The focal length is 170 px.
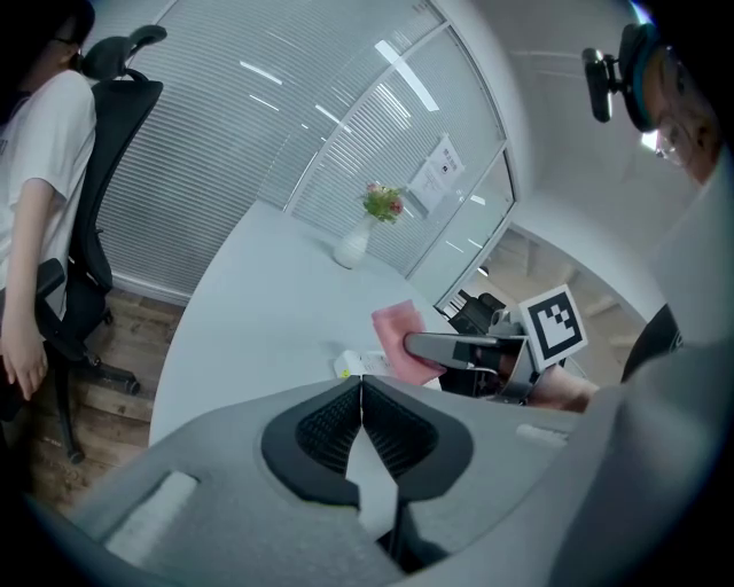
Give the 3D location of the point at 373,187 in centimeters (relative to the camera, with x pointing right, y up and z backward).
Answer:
(2.2, 33.3, -50.4)

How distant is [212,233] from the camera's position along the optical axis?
0.666 meters

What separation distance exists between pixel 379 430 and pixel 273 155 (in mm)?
986

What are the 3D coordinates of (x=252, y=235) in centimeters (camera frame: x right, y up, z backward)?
(-28.2, 13.9, -37.3)

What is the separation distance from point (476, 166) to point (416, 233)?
827 mm

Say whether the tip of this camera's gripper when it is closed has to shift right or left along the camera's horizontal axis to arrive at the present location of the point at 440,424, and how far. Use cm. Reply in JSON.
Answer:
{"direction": "right", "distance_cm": 2.0}

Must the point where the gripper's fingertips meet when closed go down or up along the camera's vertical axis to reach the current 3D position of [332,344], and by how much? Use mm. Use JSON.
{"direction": "down", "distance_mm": 25}

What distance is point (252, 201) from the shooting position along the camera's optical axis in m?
0.690

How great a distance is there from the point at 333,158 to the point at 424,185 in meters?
0.655

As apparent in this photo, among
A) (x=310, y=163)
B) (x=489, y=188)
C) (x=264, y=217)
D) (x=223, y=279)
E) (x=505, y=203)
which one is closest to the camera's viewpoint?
(x=223, y=279)

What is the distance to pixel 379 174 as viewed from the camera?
2.923ft

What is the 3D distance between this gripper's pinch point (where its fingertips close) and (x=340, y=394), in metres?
0.036

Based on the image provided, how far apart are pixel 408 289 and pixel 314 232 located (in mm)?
593

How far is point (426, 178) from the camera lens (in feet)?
3.358

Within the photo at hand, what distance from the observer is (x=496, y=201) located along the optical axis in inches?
62.52

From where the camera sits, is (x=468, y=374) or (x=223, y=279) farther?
(x=223, y=279)

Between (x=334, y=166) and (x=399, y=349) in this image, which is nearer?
(x=399, y=349)

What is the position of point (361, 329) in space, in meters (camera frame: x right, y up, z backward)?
(-0.009, -0.074, -0.331)

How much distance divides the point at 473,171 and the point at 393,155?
83.1 cm

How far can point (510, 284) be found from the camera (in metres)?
4.219

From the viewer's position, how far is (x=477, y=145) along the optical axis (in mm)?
1007

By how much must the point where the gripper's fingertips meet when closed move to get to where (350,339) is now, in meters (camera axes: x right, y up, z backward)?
(-0.035, -0.028, -0.172)

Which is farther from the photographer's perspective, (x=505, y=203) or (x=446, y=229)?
(x=505, y=203)

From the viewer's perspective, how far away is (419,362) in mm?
200

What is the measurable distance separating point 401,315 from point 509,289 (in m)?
5.833

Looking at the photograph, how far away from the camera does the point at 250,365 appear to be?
0.145 metres

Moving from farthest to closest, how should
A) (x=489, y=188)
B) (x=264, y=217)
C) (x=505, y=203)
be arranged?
(x=505, y=203) > (x=489, y=188) > (x=264, y=217)
